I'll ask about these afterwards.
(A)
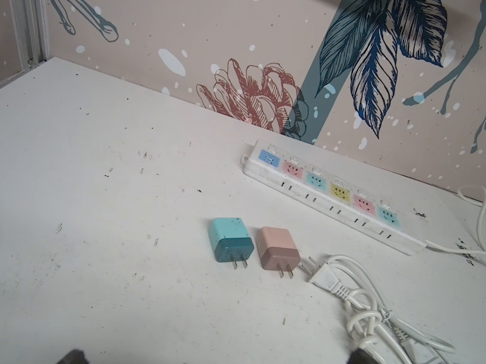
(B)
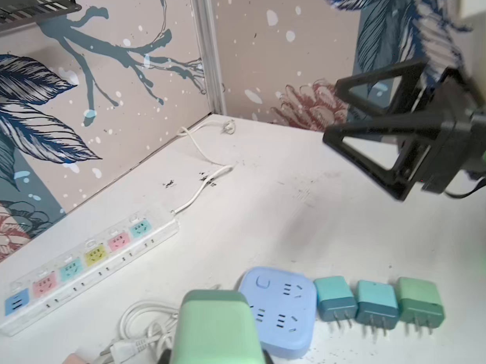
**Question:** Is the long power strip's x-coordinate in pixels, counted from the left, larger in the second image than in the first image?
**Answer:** no

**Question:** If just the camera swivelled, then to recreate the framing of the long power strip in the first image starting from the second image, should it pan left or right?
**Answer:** left

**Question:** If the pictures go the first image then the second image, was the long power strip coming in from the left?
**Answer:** no

